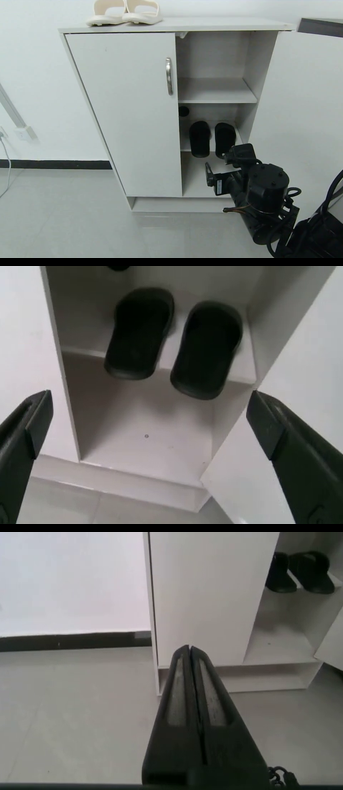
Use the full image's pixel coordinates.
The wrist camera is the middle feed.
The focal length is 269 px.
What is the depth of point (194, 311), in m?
0.406
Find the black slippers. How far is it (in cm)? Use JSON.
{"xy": [137, 332], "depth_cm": 39.4}
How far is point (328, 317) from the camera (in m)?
0.221
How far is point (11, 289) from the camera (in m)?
0.274
